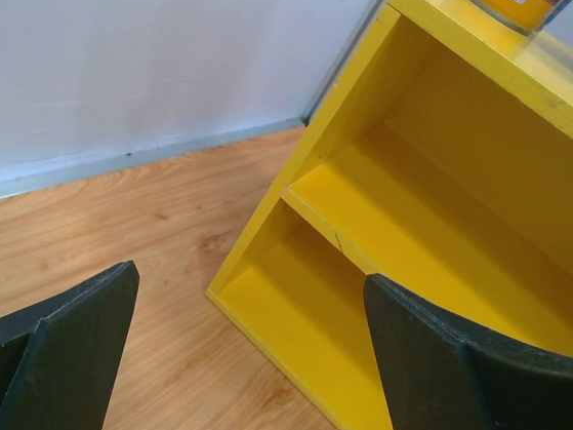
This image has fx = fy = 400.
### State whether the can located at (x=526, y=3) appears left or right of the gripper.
right

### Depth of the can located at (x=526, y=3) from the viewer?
0.274m

